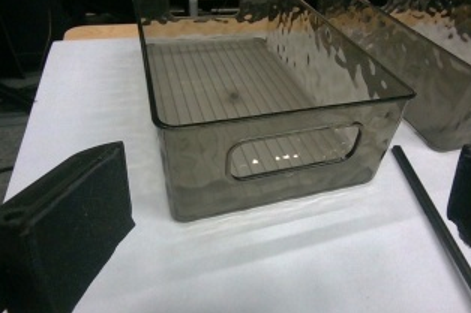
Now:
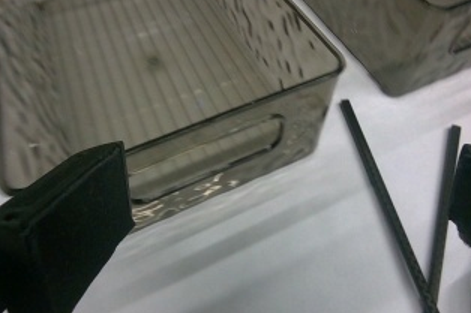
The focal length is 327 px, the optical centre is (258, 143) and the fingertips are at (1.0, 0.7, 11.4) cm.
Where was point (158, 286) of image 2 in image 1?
[232, 263]
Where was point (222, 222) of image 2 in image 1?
[291, 221]
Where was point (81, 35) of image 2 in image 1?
[175, 71]
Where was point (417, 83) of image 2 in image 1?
[459, 142]
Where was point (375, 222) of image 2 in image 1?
[429, 242]
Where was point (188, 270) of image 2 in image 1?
[260, 254]
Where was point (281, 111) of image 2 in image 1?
[361, 120]
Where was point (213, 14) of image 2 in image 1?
[283, 72]
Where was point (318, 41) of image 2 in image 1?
[391, 79]
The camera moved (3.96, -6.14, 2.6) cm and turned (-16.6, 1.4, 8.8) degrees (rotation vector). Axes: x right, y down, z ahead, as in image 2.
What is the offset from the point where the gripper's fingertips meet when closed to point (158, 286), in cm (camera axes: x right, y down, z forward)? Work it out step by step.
Same point in image 1: (232, 263)
Lens distortion: small
Corrected for the turn = (232, 263) rotated by (16.6, -1.4, -8.8) degrees = (236, 167)
Disparity in y = 167 - 286 = -119 px
Pixels from centre = 167 - 143 = 24 px
Depth = (focal length · move down - pixels from centre · move ahead) / disparity = (327 · (-6.14) - 24 · 2.6) / (-119) = (-2007.78 - 62.4) / (-119) = -2070.18 / (-119) = 17.4 cm
Right of the camera = (x - centre x) · depth / focal length = (158 - 258) · 17.4 / 327 = -5.3 cm
Down from the camera = (y - centre y) · depth / focal length = (286 - 143) · 17.4 / 327 = 7.6 cm
Offset = (right, down, depth) - fingertips = (-5.3, 7.6, 17.4) - (1.0, 0.7, 11.4) = (-6.3, 6.9, 6.0) cm
Between the fingers? no
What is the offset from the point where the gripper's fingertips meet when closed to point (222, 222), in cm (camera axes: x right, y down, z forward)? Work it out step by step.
Same point in image 1: (291, 221)
Lens distortion: small
Corrected for the turn = (291, 221) rotated by (16.6, -1.4, -8.8) degrees = (286, 120)
Disparity in y = 120 - 222 = -102 px
Pixels from centre = 120 - 143 = -23 px
Depth = (focal length · move down - pixels from centre · move ahead) / disparity = (327 · (-6.14) - (-23) · 2.6) / (-102) = (-2007.78 - (-59.8)) / (-102) = -1947.98 / (-102) = 19.1 cm
Right of the camera = (x - centre x) · depth / focal length = (222 - 258) · 19.1 / 327 = -2.1 cm
Down from the camera = (y - centre y) · depth / focal length = (222 - 143) · 19.1 / 327 = 4.6 cm
Offset = (right, down, depth) - fingertips = (-2.1, 4.6, 19.1) - (1.0, 0.7, 11.4) = (-3.1, 3.9, 7.7) cm
Between the fingers? no
